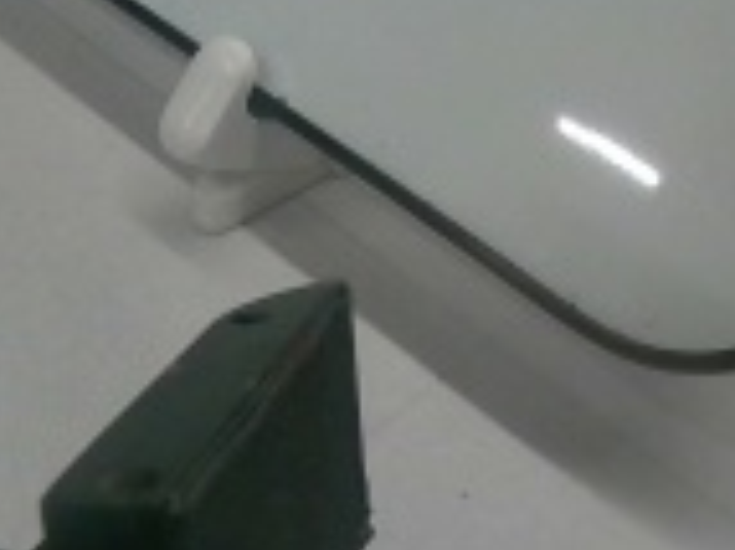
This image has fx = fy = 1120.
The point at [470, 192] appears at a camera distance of 178 mm.
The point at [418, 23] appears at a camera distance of 186 mm.
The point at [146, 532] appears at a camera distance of 70 mm.
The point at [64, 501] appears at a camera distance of 73 mm.
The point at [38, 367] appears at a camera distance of 202 mm.
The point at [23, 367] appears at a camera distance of 203 mm.
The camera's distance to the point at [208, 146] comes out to 204 mm.
